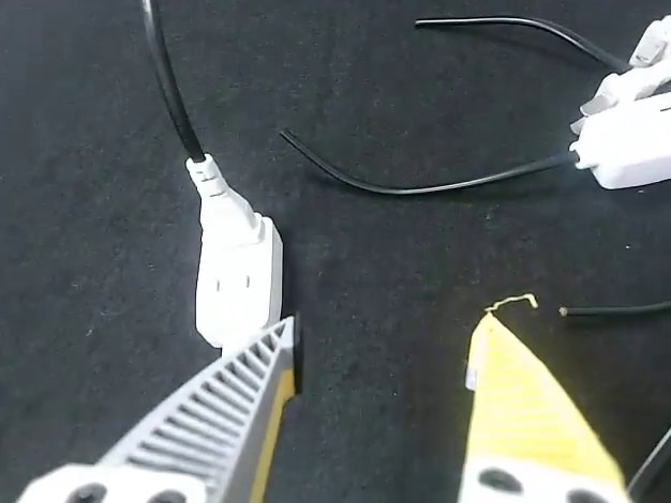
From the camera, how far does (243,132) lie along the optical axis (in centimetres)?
24.4

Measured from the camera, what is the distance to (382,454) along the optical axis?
0.163 meters

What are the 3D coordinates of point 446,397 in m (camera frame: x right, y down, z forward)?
(0.038, 0.050, 0.169)

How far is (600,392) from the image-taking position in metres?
0.163

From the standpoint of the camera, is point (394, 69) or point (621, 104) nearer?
point (621, 104)

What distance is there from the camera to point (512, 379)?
0.104 metres

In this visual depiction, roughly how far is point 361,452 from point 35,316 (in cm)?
15.1

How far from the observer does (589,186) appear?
0.201 metres

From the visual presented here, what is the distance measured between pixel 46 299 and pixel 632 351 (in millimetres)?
233

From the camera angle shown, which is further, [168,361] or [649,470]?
[168,361]

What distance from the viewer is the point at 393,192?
0.692 ft

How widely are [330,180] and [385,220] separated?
0.111 ft

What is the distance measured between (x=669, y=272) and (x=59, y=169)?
0.279 metres

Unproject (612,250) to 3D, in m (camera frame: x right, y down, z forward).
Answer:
(0.104, 0.000, 0.186)

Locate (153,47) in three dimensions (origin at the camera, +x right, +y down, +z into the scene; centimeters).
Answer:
(-5.3, -6.0, 14.1)

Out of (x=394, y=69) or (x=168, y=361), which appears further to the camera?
(x=394, y=69)

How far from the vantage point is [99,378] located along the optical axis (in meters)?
0.192

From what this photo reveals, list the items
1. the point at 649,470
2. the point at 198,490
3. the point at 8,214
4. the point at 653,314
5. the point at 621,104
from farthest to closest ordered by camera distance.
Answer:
1. the point at 8,214
2. the point at 621,104
3. the point at 653,314
4. the point at 649,470
5. the point at 198,490

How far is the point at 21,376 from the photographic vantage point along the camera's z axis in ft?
0.649

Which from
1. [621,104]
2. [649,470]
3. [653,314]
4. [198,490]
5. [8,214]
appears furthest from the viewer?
[8,214]

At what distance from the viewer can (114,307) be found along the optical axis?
207mm

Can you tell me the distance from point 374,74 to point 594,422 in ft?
0.599

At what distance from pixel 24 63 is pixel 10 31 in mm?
44
